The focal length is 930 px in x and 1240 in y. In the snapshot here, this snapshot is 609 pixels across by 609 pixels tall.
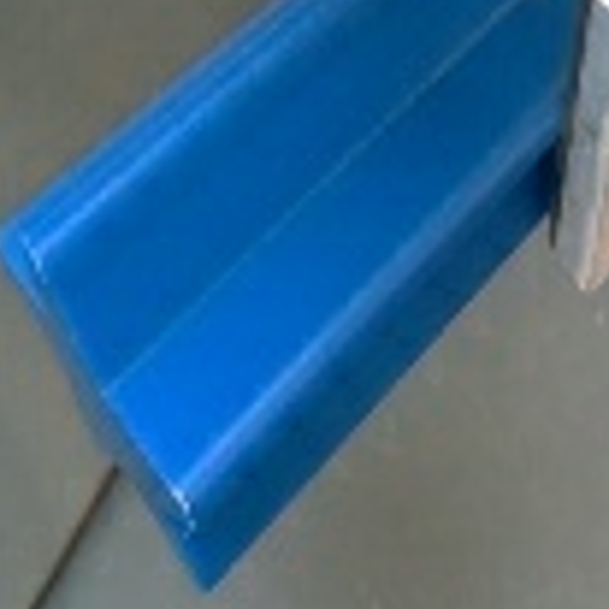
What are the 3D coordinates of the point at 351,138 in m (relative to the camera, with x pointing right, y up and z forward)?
(0.007, 0.018, 0.131)

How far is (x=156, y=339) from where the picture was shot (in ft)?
0.39

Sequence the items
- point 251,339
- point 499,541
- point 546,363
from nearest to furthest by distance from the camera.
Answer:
point 251,339 < point 499,541 < point 546,363

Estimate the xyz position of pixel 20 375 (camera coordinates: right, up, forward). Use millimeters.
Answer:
(-80, -15, 277)

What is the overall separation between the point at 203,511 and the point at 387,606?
0.17 meters

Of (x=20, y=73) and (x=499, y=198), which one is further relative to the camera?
(x=20, y=73)

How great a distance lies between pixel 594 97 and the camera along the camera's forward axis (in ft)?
0.37

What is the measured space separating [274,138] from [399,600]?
168 mm

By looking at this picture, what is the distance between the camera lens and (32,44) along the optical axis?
0.29 m

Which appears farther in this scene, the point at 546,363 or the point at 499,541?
the point at 546,363

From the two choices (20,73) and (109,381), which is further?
(20,73)

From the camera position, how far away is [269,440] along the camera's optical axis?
0.11 meters

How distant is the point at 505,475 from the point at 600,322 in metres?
0.05

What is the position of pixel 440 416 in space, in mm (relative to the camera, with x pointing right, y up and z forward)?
(44, -27, 291)

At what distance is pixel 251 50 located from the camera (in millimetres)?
125

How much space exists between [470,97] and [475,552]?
0.16 meters

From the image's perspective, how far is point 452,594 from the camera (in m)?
0.27

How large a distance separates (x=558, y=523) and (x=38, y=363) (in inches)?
6.17

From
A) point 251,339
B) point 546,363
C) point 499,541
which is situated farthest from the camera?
point 546,363

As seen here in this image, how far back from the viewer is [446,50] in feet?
0.46

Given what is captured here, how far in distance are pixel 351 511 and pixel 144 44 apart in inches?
5.12

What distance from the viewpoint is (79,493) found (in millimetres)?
285

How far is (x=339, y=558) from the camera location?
0.28m
